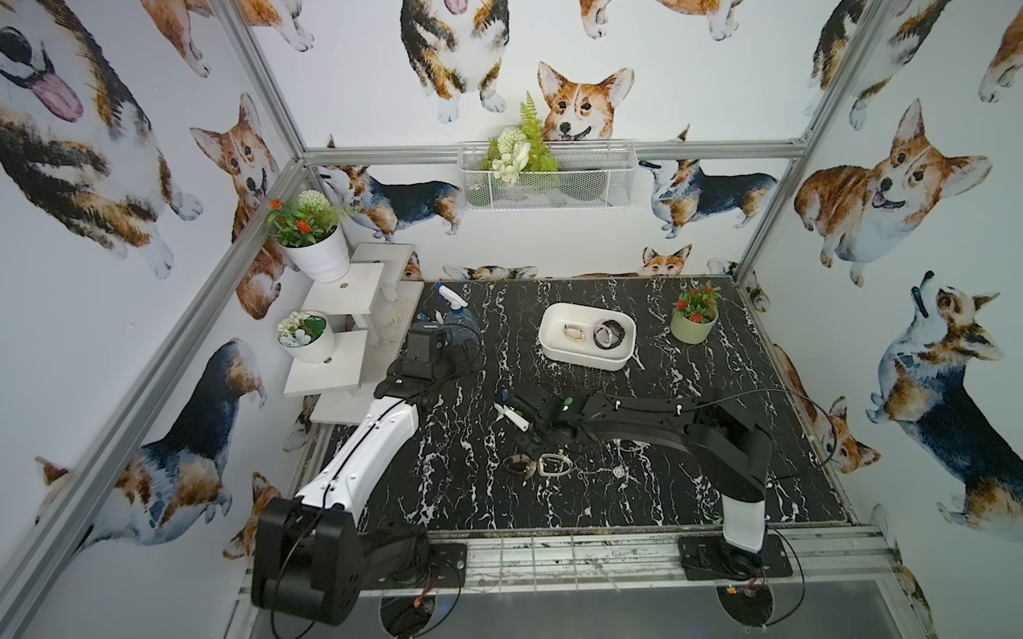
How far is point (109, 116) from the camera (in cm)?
51.9
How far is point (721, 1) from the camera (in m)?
0.753
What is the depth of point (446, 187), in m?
1.029
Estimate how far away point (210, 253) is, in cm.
70.5
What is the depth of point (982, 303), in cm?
60.8
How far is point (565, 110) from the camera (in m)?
0.900
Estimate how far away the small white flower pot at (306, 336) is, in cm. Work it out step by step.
Actual span ≈ 10.9 cm
Opposite edges: (306, 310), (306, 361)
Span in pixels = 361 - 310 = 51 px
Focal length ≈ 400 px
Distance from the camera = focal length · actual span / span in pixels = 400 · 10.9 / 51 = 85.5 cm
